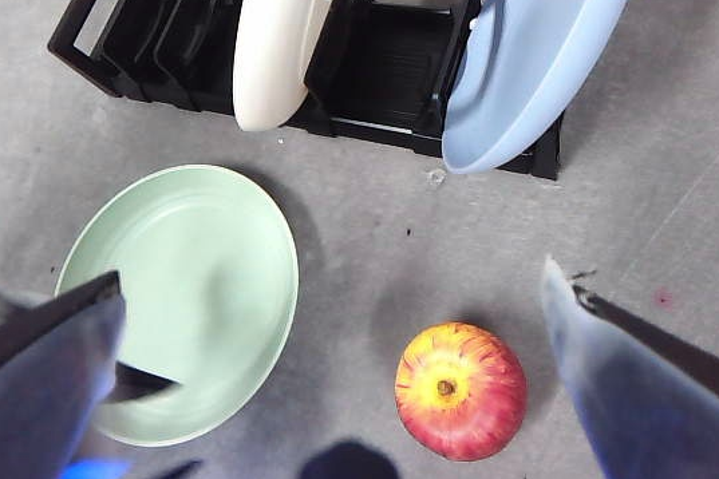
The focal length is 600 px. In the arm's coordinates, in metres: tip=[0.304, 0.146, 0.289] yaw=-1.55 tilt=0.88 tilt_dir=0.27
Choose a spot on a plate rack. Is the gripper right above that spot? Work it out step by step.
Plate rack: pixel (383, 66)
Spot straight below the gripper: (452, 402)
Offset right in the image ≈ -0.039 m
Offset up in the image ≈ 0.250 m
Image right, in the arm's axes = (cos(yaw), sin(yaw)) = (cos(-1.55), sin(-1.55)) = (0.021, -1.000)
Image up, in the arm's axes = (-sin(yaw), cos(yaw)) = (1.000, 0.021)
Move = offset right × image right + offset up × image up = -0.039 × (0.021, -1.000) + 0.250 × (1.000, 0.021) = (0.249, 0.044) m
New position = tip + move = (0.304, 0.146) + (0.249, 0.044) = (0.553, 0.190) m
Distance to move = √(0.249² + 0.044²) = 0.253 m
Lined up (within 0.02 m)? 0.253 ≥ 0.02, so no
